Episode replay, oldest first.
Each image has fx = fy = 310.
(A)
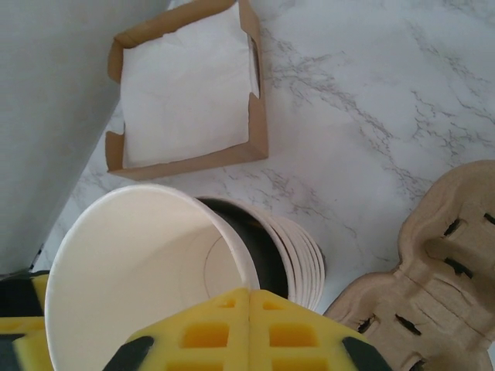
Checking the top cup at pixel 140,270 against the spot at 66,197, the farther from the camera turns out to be the spot at 66,197.
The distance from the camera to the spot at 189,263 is 182 millimeters.
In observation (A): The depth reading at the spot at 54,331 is 115 millimeters.
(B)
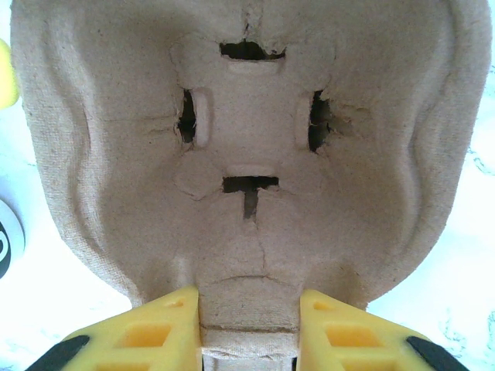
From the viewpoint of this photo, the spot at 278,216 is 102 millimeters away.
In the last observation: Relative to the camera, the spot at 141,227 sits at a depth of 91 millimeters.
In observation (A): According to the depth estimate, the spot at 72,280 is 124 millimeters from the camera.
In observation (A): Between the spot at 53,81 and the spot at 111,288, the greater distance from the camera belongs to the spot at 53,81.
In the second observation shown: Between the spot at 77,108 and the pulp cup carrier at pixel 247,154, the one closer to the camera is the spot at 77,108.
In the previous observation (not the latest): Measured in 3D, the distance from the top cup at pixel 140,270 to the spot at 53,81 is 426 millimeters.
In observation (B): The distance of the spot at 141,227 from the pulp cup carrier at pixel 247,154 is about 46 millimeters.
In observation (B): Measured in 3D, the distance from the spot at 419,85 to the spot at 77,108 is 82 millimeters.
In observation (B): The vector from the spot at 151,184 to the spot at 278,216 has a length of 42 millimeters.
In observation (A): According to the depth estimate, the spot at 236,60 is 380 millimeters from the camera.
